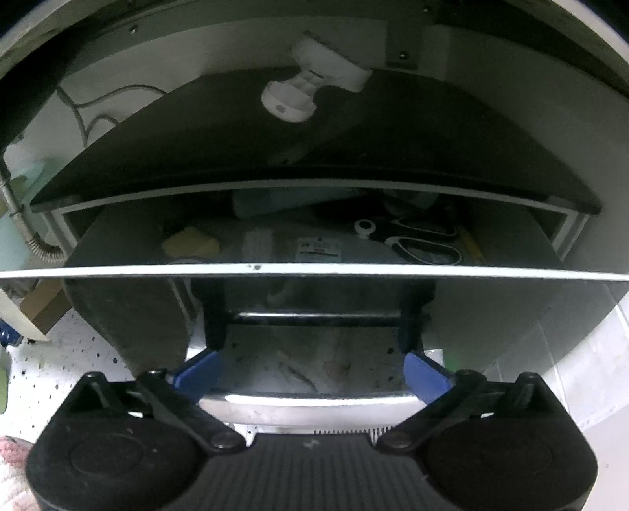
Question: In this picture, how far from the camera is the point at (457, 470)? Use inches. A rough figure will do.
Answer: 2 inches

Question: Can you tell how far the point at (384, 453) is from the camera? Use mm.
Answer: 54 millimetres

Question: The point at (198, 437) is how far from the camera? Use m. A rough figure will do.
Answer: 0.06 metres

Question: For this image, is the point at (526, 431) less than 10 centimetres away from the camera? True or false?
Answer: true

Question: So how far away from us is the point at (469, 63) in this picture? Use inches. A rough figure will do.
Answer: 12 inches

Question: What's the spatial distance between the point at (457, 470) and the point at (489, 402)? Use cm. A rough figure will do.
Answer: 4 centimetres

